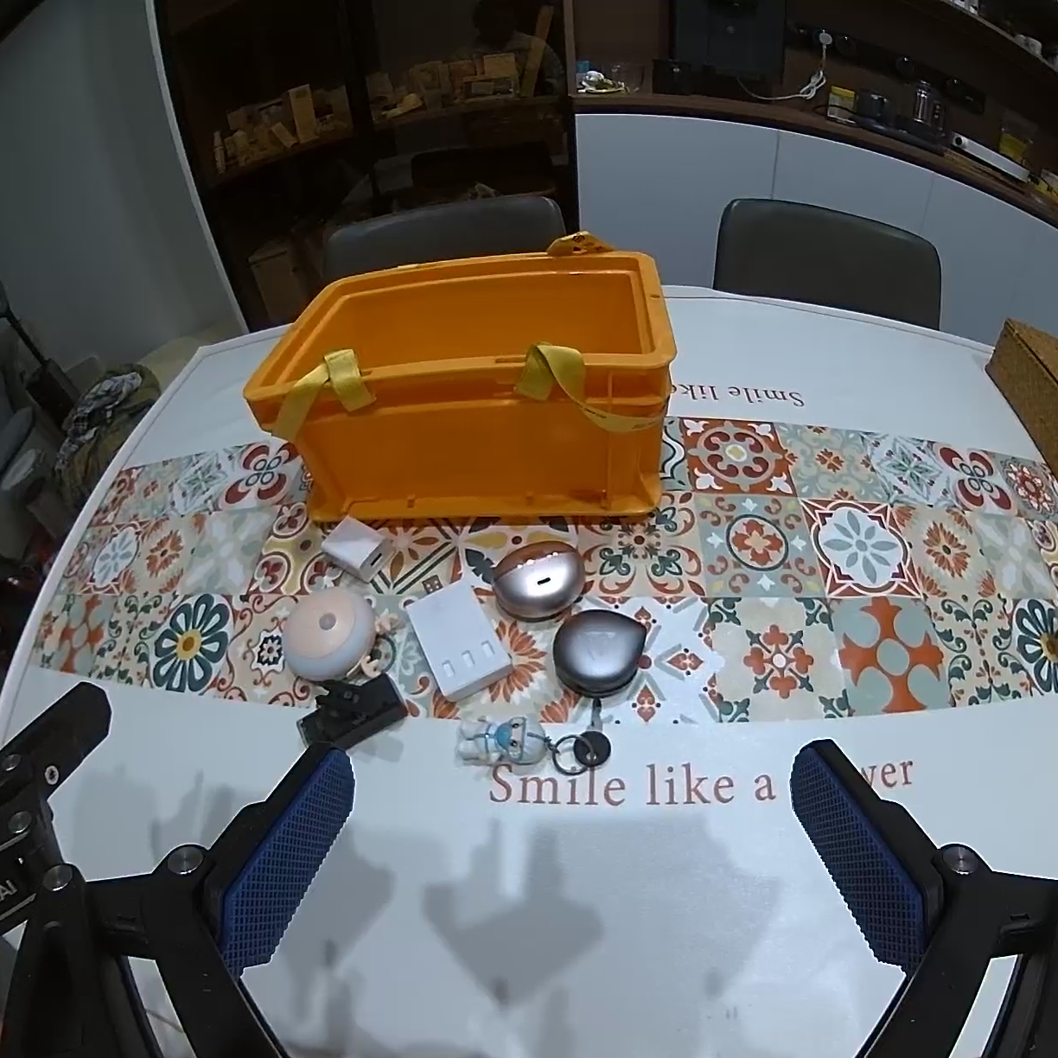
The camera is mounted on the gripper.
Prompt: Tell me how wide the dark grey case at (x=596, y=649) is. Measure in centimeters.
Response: 5.4 cm

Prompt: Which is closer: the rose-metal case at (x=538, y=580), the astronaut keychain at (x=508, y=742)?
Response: The astronaut keychain

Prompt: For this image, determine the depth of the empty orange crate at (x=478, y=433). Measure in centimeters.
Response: 34.0 cm

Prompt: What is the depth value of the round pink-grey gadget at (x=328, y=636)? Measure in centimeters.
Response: 32.5 cm

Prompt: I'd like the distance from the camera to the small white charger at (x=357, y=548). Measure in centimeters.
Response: 37.6 cm

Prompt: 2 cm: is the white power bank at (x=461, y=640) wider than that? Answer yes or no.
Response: Yes

